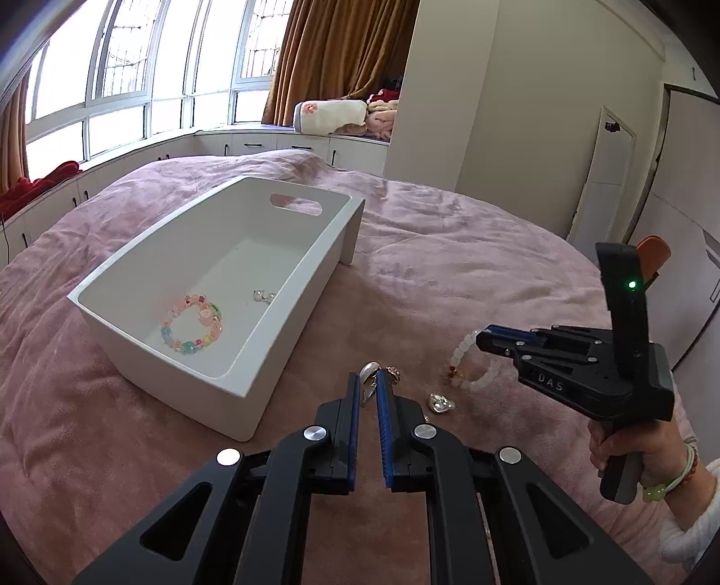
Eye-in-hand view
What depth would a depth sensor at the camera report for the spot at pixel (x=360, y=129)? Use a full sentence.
The camera sees the spot at pixel (x=360, y=129) at a depth of 143.3 cm.

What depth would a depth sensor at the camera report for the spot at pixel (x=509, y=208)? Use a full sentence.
The camera sees the spot at pixel (x=509, y=208) at a depth of 136.7 cm.

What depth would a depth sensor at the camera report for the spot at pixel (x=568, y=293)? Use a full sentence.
The camera sees the spot at pixel (x=568, y=293) at a depth of 47.2 cm.

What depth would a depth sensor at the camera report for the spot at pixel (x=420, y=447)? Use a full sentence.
The camera sees the spot at pixel (x=420, y=447) at a depth of 7.2 cm.

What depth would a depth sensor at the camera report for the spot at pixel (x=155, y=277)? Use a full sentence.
The camera sees the spot at pixel (x=155, y=277) at a depth of 22.1 cm.

